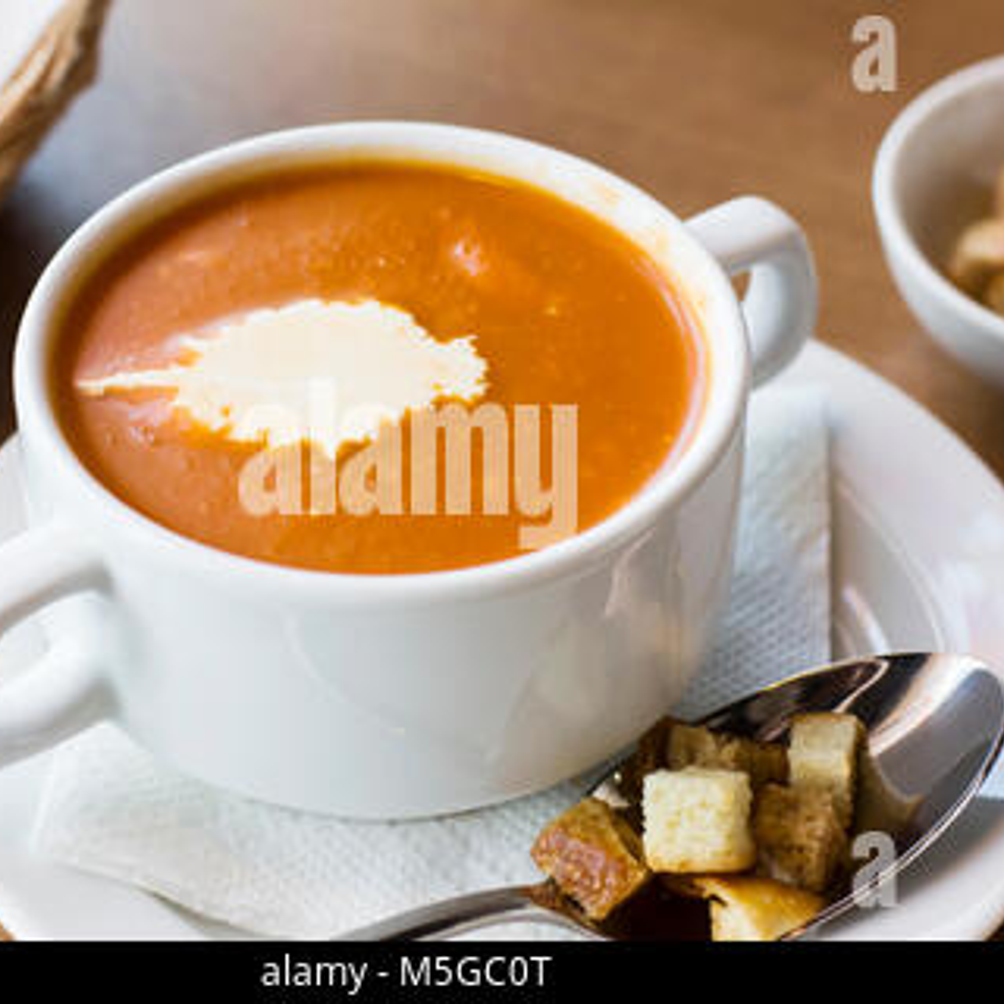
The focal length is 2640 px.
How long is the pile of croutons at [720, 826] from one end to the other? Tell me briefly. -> Maybe 44 millimeters.
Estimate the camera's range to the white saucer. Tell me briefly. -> 413 millimeters from the camera.
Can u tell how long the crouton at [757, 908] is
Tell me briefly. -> 17 millimeters or so.
